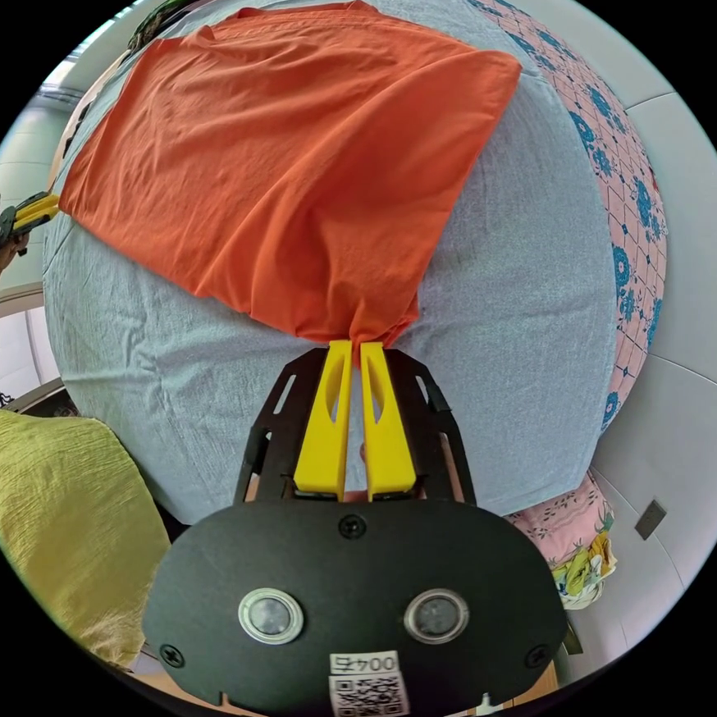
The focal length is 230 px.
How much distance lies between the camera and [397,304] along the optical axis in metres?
0.135

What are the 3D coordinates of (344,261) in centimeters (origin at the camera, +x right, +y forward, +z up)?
(-0.8, 12.9, 5.8)

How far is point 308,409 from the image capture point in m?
0.081

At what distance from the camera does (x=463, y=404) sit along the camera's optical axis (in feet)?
0.576

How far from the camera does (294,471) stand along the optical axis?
0.062m

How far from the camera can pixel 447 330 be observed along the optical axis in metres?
0.159

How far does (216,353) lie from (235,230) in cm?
10.0

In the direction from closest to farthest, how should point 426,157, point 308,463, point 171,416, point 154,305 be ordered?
point 308,463
point 426,157
point 154,305
point 171,416

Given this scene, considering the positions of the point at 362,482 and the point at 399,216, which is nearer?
the point at 399,216

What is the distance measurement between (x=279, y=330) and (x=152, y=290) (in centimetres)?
14.2

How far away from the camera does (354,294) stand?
0.134 meters

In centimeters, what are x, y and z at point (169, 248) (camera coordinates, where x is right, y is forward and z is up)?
(-15.7, 13.8, 9.0)

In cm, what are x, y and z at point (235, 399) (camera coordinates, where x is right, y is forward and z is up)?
(-10.8, 18.3, -3.6)

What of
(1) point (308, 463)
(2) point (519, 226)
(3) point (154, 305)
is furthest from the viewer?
(3) point (154, 305)

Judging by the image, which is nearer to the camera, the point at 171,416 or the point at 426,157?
the point at 426,157

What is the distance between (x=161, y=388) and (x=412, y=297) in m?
0.254

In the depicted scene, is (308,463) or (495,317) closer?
(308,463)

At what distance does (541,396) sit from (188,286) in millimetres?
320

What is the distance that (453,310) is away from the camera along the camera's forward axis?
15.4 cm

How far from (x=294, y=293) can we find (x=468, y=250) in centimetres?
12.4

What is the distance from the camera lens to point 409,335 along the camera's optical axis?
6.35 inches

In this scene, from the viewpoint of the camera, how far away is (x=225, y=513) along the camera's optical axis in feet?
0.148

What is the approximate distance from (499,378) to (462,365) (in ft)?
0.123
